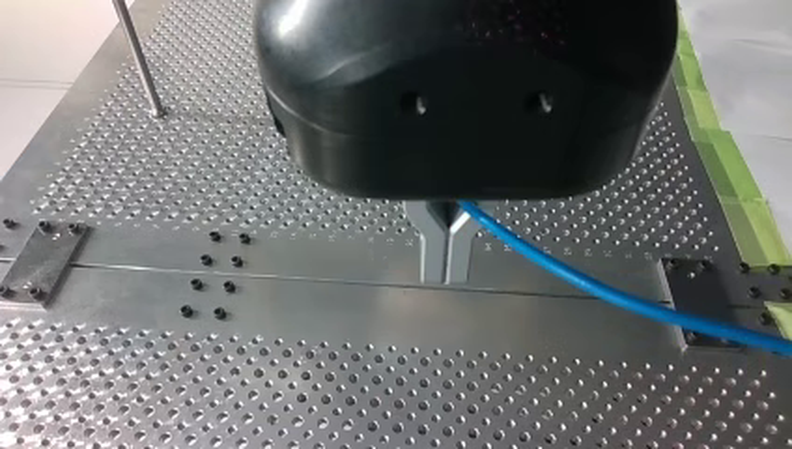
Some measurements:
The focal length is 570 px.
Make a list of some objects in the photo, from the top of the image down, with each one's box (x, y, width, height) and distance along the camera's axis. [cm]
- metal rod: [112, 0, 54, 118]; 67.0 cm
- green tape strip: [672, 15, 120, 251]; 59.8 cm

